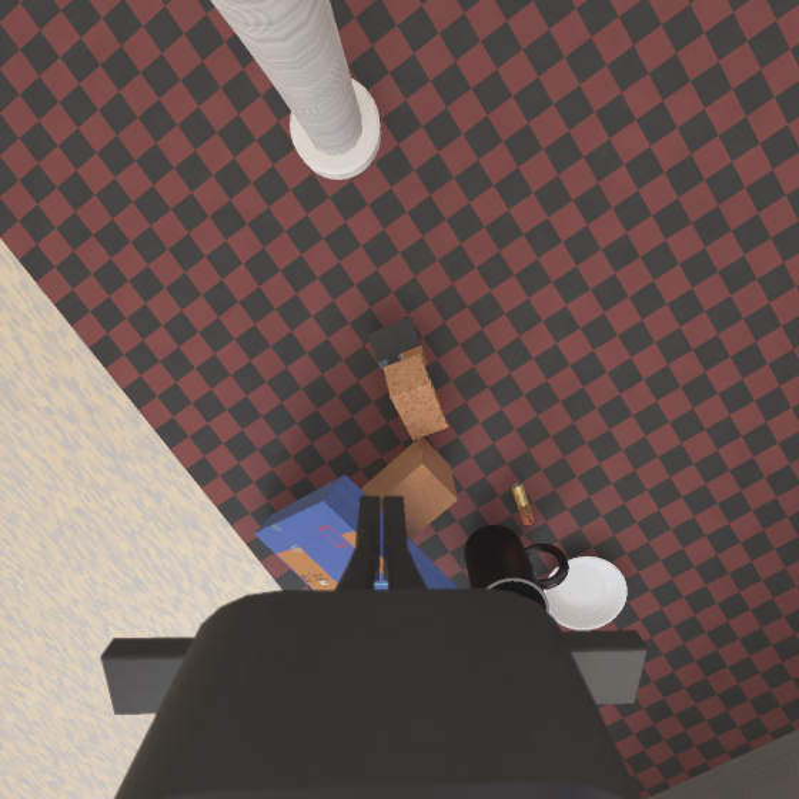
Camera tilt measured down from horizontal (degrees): 78°
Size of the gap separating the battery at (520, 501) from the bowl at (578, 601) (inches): 2.4 in
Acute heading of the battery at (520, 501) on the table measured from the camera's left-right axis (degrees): 71°
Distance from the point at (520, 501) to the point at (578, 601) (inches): 6.2 in
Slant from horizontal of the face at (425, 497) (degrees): 0°
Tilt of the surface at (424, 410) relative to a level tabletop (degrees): 35°
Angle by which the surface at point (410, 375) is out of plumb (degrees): 35°
